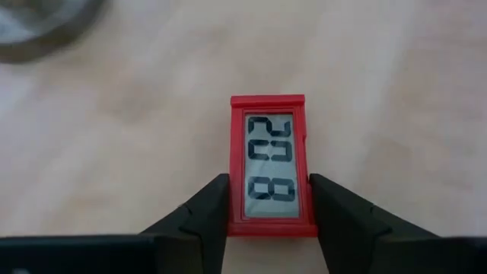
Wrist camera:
At what distance from the camera does the small grey display at x=271, y=198 appear in centimetres?
It's about 9.0 centimeters away.

